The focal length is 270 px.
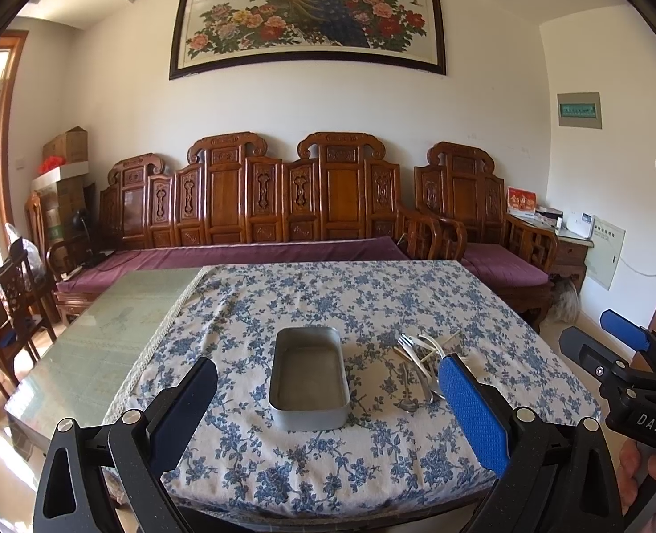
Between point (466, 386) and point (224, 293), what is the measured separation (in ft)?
2.55

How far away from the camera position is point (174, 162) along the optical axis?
1.51m

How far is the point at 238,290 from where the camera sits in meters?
0.80

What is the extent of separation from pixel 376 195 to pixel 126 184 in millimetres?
1703

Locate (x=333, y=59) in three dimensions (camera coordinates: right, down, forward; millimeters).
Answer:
(33, -1280, 1337)

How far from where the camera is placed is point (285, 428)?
1.189ft

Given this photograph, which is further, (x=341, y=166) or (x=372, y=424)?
(x=341, y=166)

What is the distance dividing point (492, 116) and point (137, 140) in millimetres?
2502

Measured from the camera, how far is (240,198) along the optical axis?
1.55 metres

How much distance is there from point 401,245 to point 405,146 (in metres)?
0.66

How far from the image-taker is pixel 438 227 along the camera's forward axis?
3.528 feet

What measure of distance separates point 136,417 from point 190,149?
5.908ft

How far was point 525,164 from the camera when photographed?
1.61 metres

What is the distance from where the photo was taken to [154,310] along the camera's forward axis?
671 mm

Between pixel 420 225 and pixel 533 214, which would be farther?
pixel 533 214

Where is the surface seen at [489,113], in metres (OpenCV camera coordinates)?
(1.146, -1.112, 1.483)

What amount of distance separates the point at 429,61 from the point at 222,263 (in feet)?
5.87

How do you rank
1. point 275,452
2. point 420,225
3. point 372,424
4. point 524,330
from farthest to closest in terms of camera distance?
point 420,225 → point 524,330 → point 372,424 → point 275,452

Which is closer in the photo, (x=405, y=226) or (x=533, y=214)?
(x=405, y=226)

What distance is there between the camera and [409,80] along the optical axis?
141.4cm

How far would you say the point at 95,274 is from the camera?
1.14 metres

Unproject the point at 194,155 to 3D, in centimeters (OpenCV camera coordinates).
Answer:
(-83.4, -71.1, 148.2)

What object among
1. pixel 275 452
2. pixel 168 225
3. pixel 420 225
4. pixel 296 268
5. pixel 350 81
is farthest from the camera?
pixel 168 225
